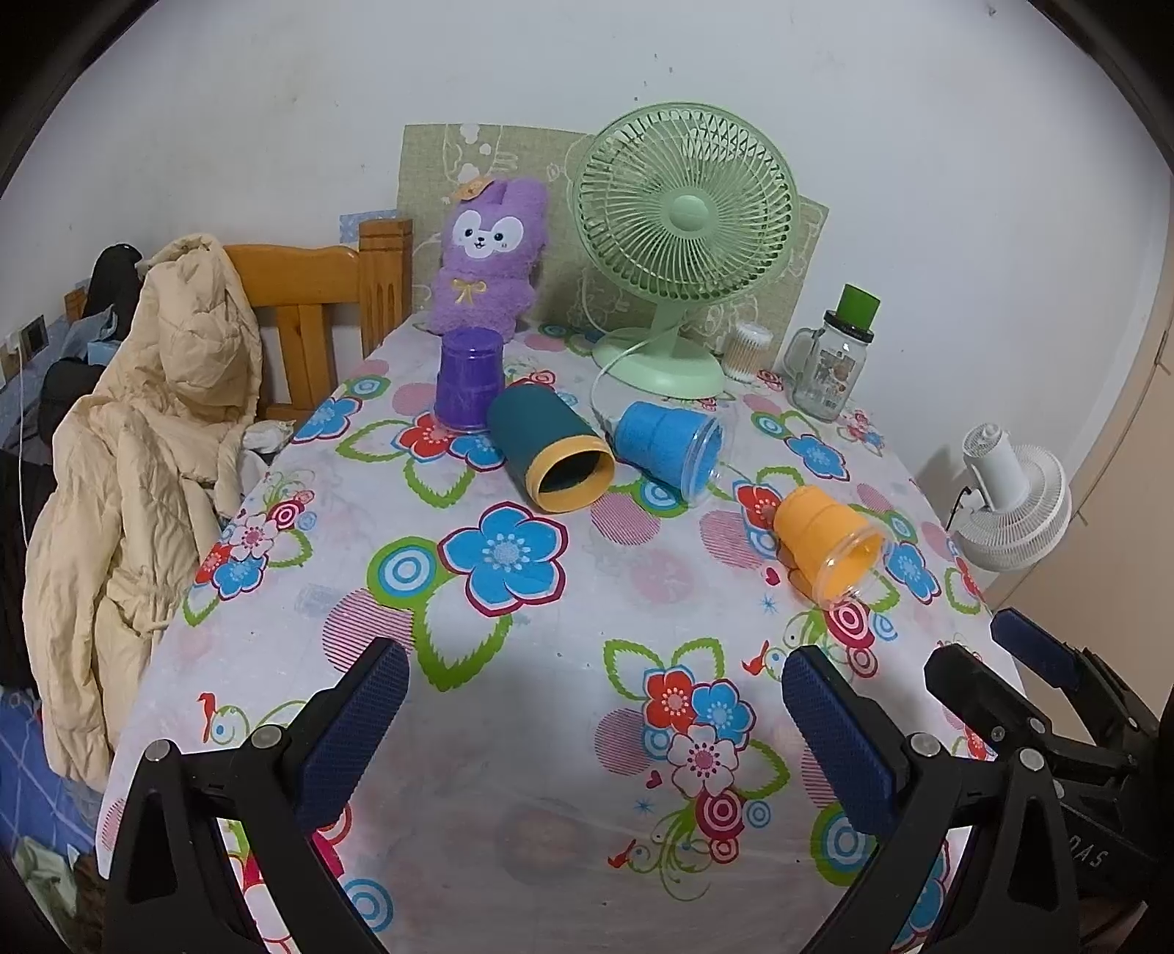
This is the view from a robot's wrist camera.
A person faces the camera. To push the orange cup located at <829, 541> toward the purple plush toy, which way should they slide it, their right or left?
right
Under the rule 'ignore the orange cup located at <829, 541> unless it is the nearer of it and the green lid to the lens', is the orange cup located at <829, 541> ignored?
no
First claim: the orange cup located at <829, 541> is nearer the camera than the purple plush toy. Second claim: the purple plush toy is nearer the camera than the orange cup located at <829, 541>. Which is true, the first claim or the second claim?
the first claim
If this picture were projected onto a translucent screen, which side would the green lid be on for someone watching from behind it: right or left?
left
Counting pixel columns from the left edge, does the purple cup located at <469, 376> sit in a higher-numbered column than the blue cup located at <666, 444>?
no
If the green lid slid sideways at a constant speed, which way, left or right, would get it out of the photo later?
left
